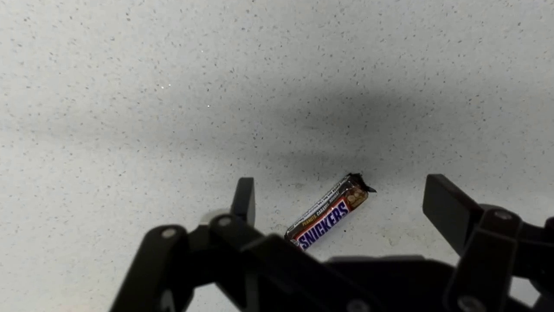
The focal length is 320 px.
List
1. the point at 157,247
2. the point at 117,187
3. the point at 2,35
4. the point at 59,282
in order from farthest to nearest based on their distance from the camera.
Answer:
the point at 59,282
the point at 117,187
the point at 2,35
the point at 157,247

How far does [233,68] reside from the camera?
30.6 cm

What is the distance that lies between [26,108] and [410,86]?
38.4 cm

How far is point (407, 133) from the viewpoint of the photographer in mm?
347

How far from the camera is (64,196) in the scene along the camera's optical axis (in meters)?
0.350

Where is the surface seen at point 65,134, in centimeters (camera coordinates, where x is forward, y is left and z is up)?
(32.1, 21.8, 1.9)

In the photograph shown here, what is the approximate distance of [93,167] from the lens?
13.33 inches

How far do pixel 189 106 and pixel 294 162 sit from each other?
0.126 m

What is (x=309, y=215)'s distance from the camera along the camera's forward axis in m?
0.375

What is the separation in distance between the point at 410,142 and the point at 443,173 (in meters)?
0.063

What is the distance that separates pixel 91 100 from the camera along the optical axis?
30.9cm

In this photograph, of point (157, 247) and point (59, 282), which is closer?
point (157, 247)

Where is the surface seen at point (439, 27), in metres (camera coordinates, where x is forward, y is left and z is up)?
(0.303, -0.153, 0.120)

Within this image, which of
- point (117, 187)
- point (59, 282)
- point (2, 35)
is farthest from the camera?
point (59, 282)

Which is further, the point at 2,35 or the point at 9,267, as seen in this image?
the point at 9,267

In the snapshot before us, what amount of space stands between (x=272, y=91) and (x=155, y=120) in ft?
0.403

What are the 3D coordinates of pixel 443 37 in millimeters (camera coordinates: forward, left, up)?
(307, -159, 112)

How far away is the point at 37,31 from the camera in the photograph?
281 mm

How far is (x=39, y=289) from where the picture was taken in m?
0.401

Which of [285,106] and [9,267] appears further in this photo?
[9,267]

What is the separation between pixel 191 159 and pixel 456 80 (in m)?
0.290

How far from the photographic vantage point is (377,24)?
298 millimetres

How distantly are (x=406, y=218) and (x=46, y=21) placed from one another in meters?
0.429
